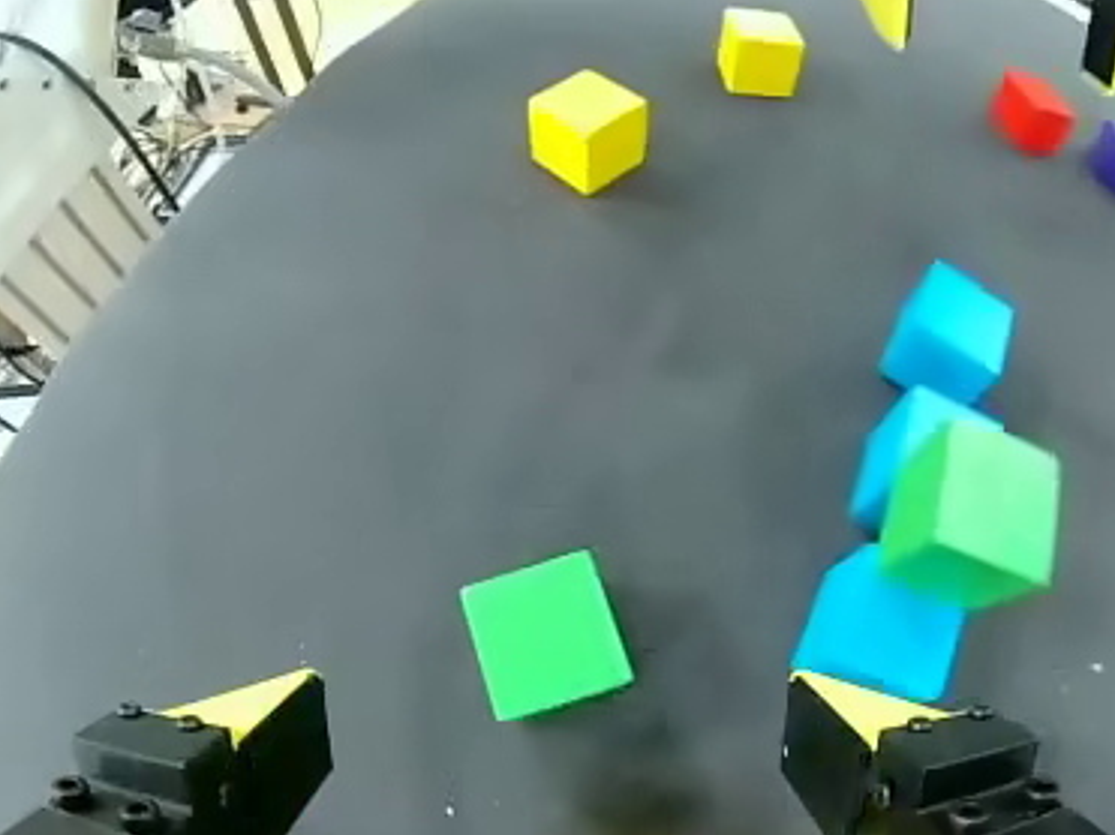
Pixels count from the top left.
(1) What is the distance between the camera and the loose green cube at pixel (548, 635) (metres)? No need to be exact. Number only.
Solution: 0.13
(2) Quick check: width of the loose green cube at pixel (548, 635) (metres)? No need to be exact. Number only.
Solution: 0.03
